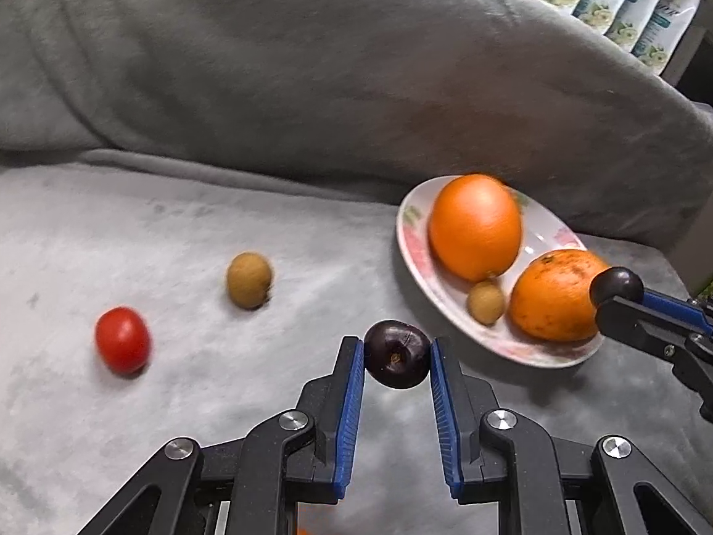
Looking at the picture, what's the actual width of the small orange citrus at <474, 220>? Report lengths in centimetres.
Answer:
It measures about 6.4 cm.
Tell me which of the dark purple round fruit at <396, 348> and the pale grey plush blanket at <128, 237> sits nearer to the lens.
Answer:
The dark purple round fruit.
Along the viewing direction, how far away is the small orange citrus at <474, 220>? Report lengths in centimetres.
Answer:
Its depth is about 23.8 cm.
